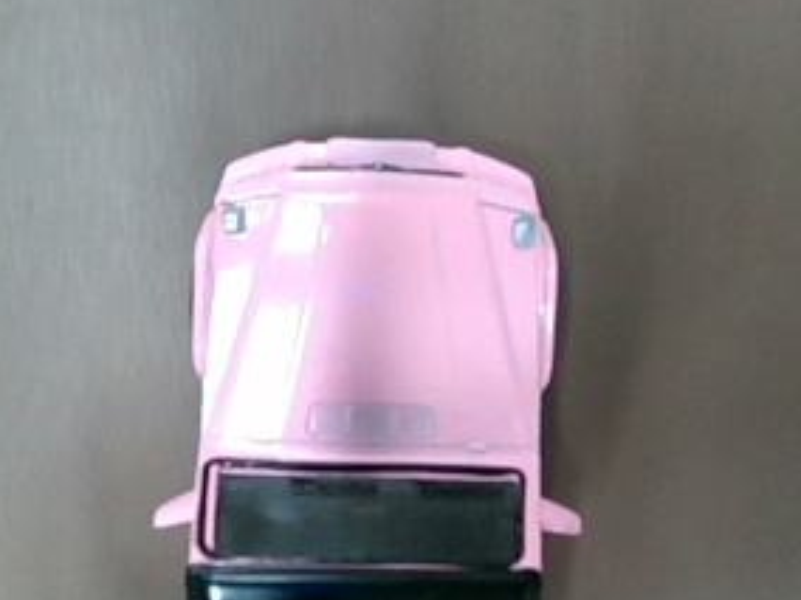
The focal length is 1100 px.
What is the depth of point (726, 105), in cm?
17.2
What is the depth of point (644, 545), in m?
0.181
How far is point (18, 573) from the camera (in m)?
0.176
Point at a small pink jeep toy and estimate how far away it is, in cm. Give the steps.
Location: (370, 271)
Edges: (365, 564), (374, 141)
Size in pixels = sqrt((374 - 365)^2 + (564 - 141)^2) = 423 px
Real size: about 5.9 cm
Depth = focal length * real size / size in pixels = 1100 * 5.9 / 423 = 15.3 cm
